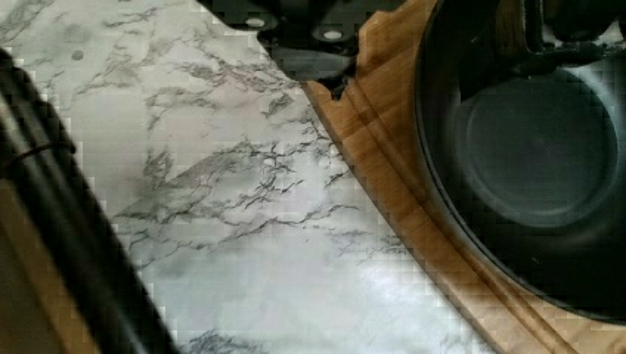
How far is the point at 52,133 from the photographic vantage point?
16.5 cm

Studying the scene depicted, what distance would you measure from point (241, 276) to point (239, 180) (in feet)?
0.168

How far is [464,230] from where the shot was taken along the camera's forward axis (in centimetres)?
16.6

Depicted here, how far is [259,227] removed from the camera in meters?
0.245

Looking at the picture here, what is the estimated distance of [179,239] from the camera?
241 mm

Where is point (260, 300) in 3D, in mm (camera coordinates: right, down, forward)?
(-31, 67, 238)

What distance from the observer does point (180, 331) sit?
0.234 m

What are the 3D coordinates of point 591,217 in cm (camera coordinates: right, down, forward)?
(14.0, 2.3, 23.5)

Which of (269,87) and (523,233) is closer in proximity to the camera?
(523,233)

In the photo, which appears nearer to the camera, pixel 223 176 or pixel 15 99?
pixel 15 99

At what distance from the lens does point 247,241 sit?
243 mm

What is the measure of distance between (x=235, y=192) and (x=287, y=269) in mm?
50

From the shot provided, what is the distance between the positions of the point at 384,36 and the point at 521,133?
0.296 ft

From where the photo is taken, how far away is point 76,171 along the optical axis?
0.167m

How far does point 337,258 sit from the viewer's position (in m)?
0.244

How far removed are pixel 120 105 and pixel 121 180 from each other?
42 millimetres

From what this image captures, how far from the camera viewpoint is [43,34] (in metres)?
0.258

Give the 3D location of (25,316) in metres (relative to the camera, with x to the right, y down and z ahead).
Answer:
(-0.130, 0.064, 0.201)

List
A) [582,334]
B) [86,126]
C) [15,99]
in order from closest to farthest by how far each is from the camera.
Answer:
[15,99]
[582,334]
[86,126]

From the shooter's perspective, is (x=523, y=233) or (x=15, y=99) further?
(x=523, y=233)

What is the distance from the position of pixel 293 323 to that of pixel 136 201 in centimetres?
10.5

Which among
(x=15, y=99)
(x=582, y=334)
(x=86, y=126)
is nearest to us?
(x=15, y=99)

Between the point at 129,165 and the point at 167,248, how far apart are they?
50 millimetres
